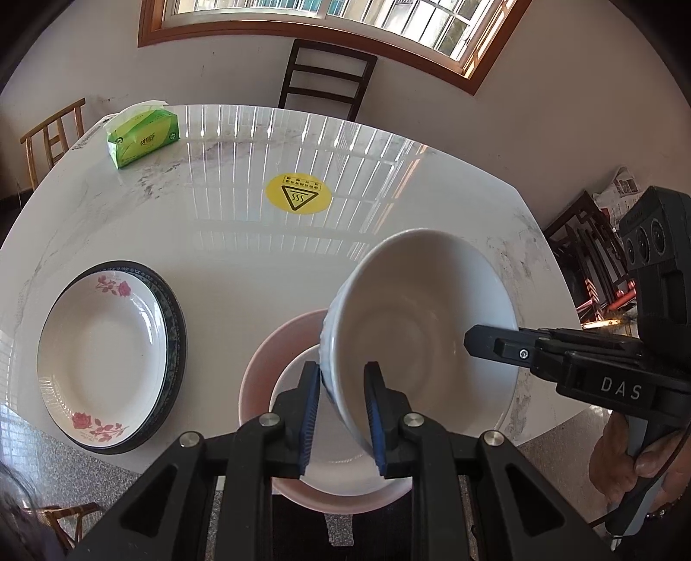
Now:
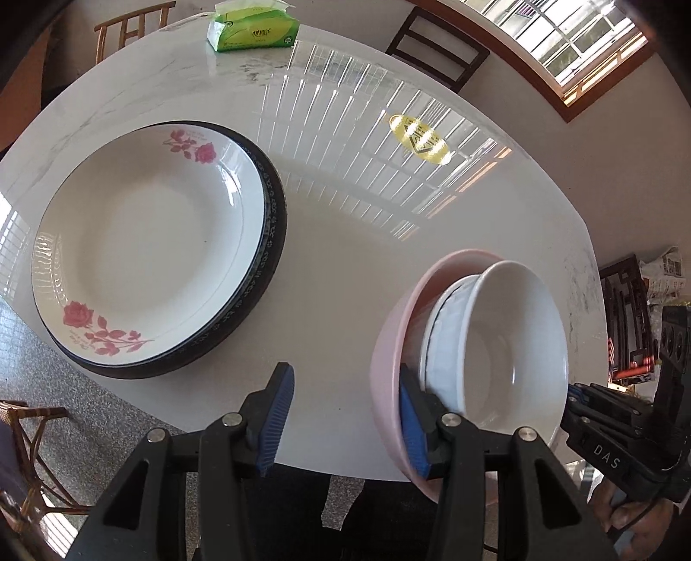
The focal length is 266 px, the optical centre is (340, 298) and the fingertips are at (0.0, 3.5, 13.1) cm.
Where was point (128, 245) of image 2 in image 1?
[99, 367]
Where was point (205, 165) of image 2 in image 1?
[127, 297]
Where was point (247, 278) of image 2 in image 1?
[166, 376]
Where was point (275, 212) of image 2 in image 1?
[177, 322]
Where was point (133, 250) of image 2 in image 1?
[102, 371]
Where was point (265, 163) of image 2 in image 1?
[163, 285]
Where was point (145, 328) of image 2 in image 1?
[123, 420]
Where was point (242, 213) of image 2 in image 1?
[156, 330]
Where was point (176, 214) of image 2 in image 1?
[121, 338]
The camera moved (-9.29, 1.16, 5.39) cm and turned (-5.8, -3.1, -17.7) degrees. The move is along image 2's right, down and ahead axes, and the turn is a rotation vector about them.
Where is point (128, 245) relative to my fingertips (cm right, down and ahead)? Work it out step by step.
Match in image 1: (99, 367)
Lens distortion: too large to triangulate
Depth by eye ≈ 13.5 cm
Right of the camera ≈ -14.4 cm
Down from the camera ≈ -3.6 cm
From the fingertips = (right, down, depth) - fingertips = (-14.4, -3.6, 13.5) - (0.0, 3.5, 13.1) = (-14.4, -7.1, 0.4) cm
Between the fingers? no
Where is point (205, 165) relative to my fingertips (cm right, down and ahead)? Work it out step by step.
Match in image 1: (127, 297)
Lens distortion: too large to triangulate
Depth by eye ≈ 15.6 cm
Right of the camera ≈ -9.7 cm
Down from the camera ≈ -9.6 cm
From the fingertips = (right, down, depth) - fingertips = (-9.7, -9.6, 15.6) - (0.0, 3.5, 13.1) = (-9.7, -13.1, 2.5) cm
Between the fingers? no
